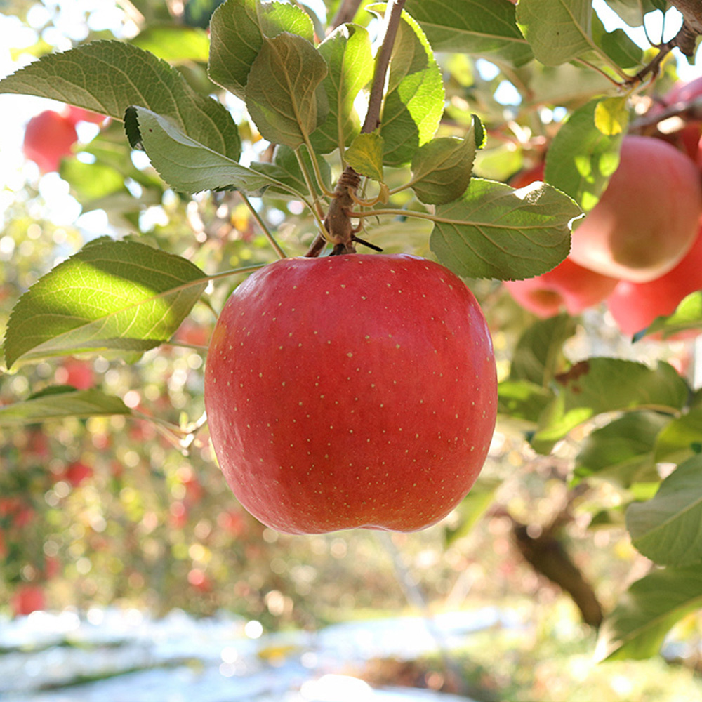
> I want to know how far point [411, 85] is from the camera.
32.7 centimetres
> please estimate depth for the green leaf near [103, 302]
33.9 centimetres
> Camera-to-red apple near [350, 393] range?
30.3 centimetres
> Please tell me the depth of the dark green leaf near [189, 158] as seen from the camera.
30.5 centimetres
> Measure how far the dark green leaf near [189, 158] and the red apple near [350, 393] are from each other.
8.2 centimetres
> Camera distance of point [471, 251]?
33.0 centimetres
